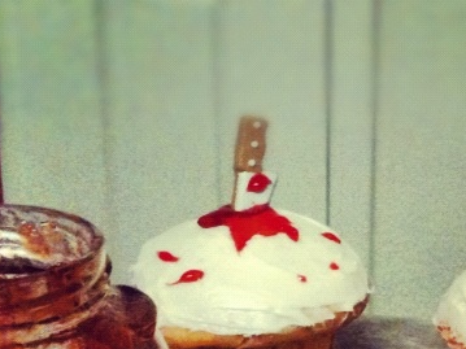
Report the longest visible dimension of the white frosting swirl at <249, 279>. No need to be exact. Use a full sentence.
Physically, the white frosting swirl at <249, 279> is about 8 centimeters in length.
